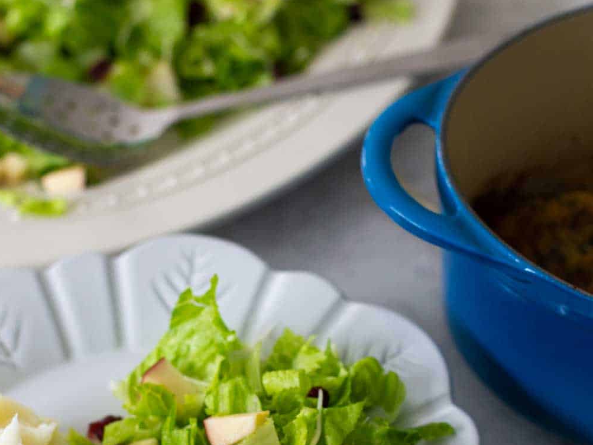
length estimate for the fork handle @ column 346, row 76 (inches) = 7
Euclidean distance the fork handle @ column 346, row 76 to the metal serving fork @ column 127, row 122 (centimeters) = 11
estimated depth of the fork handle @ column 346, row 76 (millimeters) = 762
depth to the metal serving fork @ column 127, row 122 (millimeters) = 770
